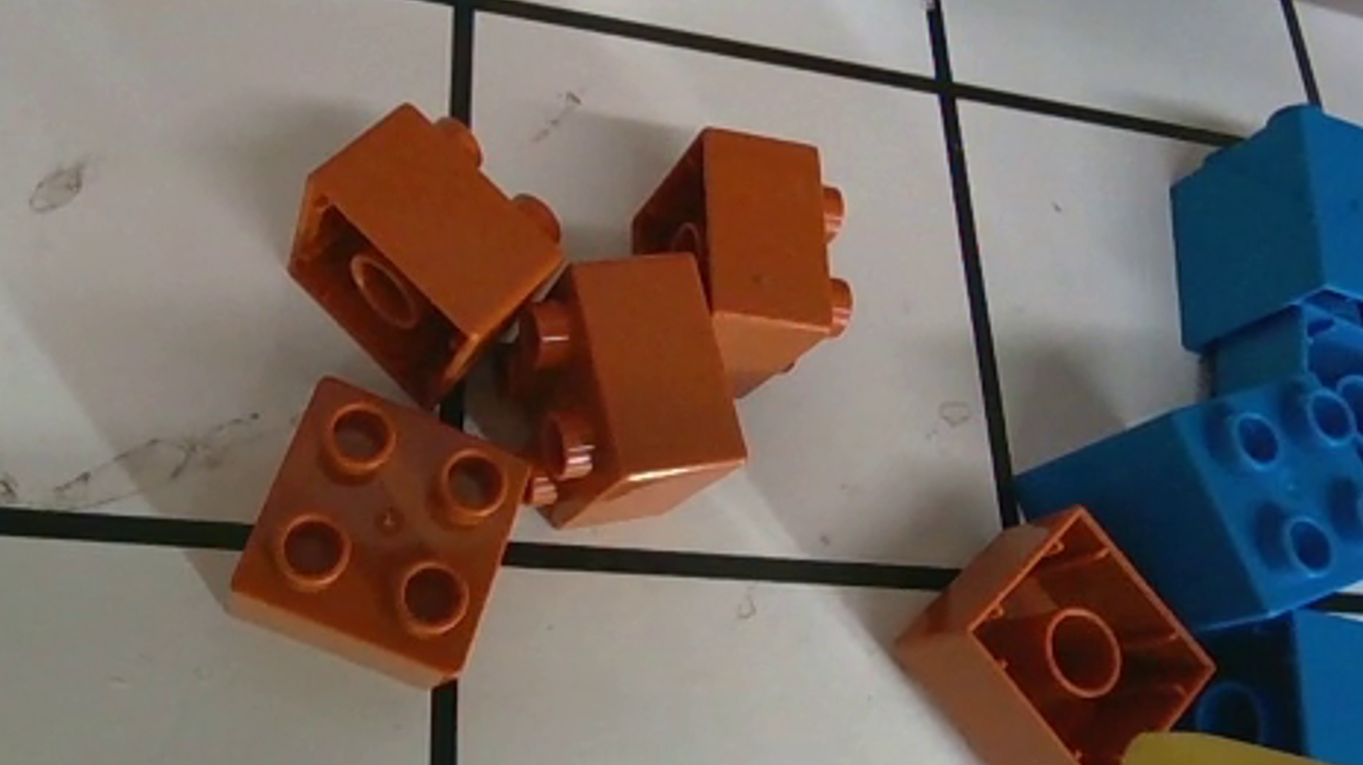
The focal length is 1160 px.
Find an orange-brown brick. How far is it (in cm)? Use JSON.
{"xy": [743, 203], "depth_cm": 17.1}
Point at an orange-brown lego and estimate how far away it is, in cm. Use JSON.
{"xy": [411, 247], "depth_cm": 15.4}
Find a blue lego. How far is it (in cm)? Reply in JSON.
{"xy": [1317, 215], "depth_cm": 20.4}
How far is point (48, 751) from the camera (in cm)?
14.9
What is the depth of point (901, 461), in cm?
20.0
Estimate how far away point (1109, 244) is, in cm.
23.1
